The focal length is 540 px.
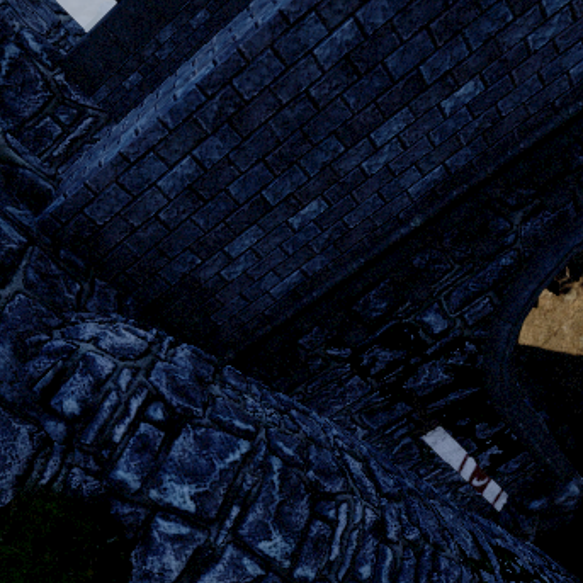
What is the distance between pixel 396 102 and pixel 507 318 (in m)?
3.71

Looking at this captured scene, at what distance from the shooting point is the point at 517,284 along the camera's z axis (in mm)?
7199

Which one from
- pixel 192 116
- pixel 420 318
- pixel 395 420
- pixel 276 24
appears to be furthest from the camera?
pixel 395 420

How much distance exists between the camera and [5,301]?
4.34 m

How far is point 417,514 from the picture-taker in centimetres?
605

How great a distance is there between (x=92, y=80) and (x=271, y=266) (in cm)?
435

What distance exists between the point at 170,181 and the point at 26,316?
5.91 feet

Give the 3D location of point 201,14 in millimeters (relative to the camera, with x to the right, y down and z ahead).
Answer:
(-1248, -3876, 7778)

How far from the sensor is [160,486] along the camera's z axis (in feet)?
13.2

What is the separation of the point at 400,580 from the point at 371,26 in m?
5.23

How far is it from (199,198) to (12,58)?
437cm

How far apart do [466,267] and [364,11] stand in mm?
3555

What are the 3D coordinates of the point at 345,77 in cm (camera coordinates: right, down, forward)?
(50, -194, 497)

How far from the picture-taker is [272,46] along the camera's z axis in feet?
15.5

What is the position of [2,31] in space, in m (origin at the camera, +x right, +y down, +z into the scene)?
(-3.85, -3.47, 7.53)

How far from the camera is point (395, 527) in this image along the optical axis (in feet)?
17.9

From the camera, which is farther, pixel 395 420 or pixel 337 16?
pixel 395 420

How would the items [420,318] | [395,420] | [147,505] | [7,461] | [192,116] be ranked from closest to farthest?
[7,461]
[147,505]
[192,116]
[420,318]
[395,420]

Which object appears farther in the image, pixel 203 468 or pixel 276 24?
pixel 276 24

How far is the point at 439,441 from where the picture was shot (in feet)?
24.6

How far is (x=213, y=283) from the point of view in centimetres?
600

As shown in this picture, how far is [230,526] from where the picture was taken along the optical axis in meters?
4.16

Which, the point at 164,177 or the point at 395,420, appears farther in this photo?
the point at 395,420
